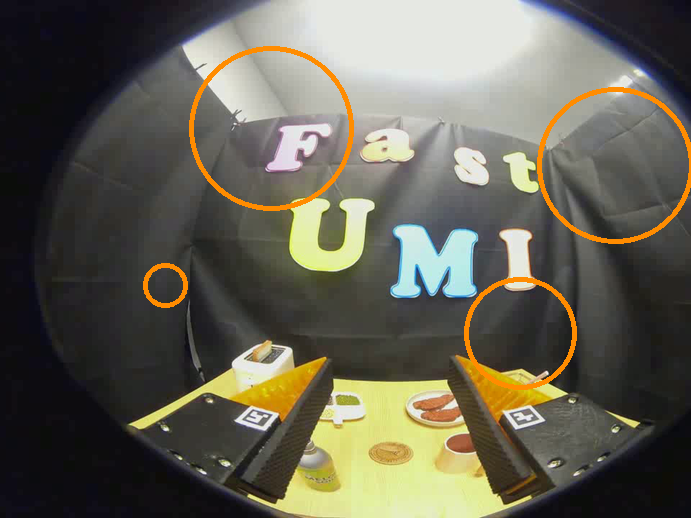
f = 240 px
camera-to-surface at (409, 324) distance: 0.756 m
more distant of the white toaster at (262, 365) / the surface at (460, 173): the surface at (460, 173)
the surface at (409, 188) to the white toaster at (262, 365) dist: 0.824 m
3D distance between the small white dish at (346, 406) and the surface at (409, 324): 0.384 m
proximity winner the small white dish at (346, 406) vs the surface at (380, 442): the surface at (380, 442)
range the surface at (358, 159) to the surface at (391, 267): 0.525 m
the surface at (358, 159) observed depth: 0.889 m
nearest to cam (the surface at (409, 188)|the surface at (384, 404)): the surface at (384, 404)
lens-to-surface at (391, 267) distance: 0.795 m
